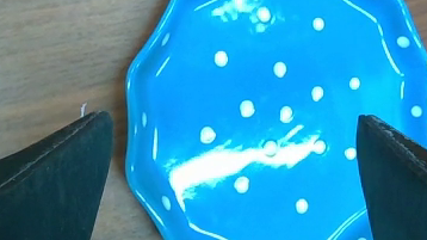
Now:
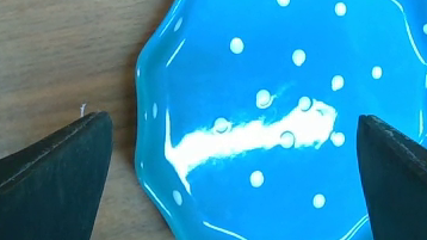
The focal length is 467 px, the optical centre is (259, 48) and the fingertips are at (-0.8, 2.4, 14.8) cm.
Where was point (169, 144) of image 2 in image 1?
[157, 152]
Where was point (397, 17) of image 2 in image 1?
[373, 31]
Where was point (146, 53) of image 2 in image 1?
[135, 66]
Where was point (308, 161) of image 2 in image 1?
[290, 168]
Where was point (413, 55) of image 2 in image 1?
[388, 66]
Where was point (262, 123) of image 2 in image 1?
[246, 132]
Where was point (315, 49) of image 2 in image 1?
[295, 61]
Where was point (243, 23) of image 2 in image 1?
[227, 37]
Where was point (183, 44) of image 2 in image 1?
[169, 59]
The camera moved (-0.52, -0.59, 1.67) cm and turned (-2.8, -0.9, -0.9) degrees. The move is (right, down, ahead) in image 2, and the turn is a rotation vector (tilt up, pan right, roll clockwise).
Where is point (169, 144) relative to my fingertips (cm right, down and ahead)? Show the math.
Same point in image 1: (157, 152)
Lens distortion: small
With the camera's turn undone = (157, 152) rotated by (2.8, 0.9, 0.9) degrees = (164, 126)
Disparity in y = 126 - 144 = -18 px
Pixels from centre = 126 - 48 = 78 px
Depth = (focal length × move down - pixels from centre × move ahead) / disparity = (467 × (-0.59) - 78 × 1.67) / (-18) = (-275.53 - 130.26) / (-18) = -405.79 / (-18) = 22.5 cm
Right of the camera = (x - centre x) × depth / focal length = (169 - 259) × 22.5 / 467 = -4.3 cm
Down from the camera = (y - centre y) × depth / focal length = (144 - 48) × 22.5 / 467 = 4.6 cm
Offset = (right, down, depth) - fingertips = (-4.3, 4.6, 22.5) - (-0.8, 2.4, 14.8) = (-3.5, 2.2, 7.7) cm
Would closing now pinch that exact spot? no
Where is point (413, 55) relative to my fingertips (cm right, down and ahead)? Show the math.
Same point in image 1: (388, 66)
Lens distortion: small
With the camera's turn undone = (388, 66) rotated by (2.8, 0.9, 0.9) degrees = (396, 45)
Disparity in x = 396 - 413 = -17 px
Pixels from centre = 396 - 259 = 137 px
Depth = (focal length × move right - pixels from centre × move ahead) / disparity = (467 × (-0.52) - 137 × 1.67) / (-17) = (-242.84 - 228.79) / (-17) = -471.63 / (-17) = 27.7 cm
Right of the camera = (x - centre x) × depth / focal length = (413 - 259) × 27.7 / 467 = 9.1 cm
Down from the camera = (y - centre y) × depth / focal length = (55 - 48) × 27.7 / 467 = 0.4 cm
Offset = (right, down, depth) - fingertips = (9.1, 0.4, 27.7) - (-0.8, 2.4, 14.8) = (9.9, -2.0, 12.9) cm
Would closing now pinch that exact spot? no
